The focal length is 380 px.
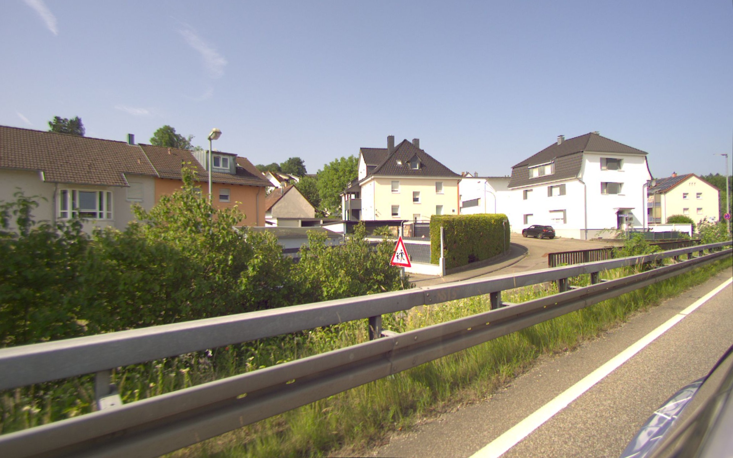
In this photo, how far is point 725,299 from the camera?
7.93m

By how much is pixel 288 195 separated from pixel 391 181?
13.7 metres

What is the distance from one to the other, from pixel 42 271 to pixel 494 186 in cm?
6688

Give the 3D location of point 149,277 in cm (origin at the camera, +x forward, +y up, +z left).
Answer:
(410, -55, 230)

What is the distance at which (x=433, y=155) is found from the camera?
4657 cm

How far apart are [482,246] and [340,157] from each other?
5241 cm

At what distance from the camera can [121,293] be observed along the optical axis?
14.5 feet

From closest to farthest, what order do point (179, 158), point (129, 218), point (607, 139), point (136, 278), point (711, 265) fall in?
point (136, 278), point (711, 265), point (129, 218), point (179, 158), point (607, 139)

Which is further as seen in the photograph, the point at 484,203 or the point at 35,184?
the point at 484,203

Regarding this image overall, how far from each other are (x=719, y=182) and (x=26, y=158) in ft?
308

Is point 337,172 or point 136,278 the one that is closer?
point 136,278

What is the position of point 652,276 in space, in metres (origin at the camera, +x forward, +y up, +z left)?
(7.92, -1.04, -6.07)

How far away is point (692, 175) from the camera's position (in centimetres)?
6716

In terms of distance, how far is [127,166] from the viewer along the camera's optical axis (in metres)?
25.1

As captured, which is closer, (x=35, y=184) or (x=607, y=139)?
(x=35, y=184)

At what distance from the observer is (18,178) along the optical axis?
822 inches

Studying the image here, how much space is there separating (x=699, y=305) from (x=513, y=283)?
12.5m

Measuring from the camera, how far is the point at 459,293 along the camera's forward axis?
57.8 feet

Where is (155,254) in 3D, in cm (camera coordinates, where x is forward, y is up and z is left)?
(403, -30, 219)

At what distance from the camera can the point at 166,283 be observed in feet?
14.0

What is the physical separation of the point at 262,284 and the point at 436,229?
1850 centimetres

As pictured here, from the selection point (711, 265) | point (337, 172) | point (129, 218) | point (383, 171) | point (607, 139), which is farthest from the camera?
point (337, 172)

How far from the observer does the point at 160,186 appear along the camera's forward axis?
26287mm
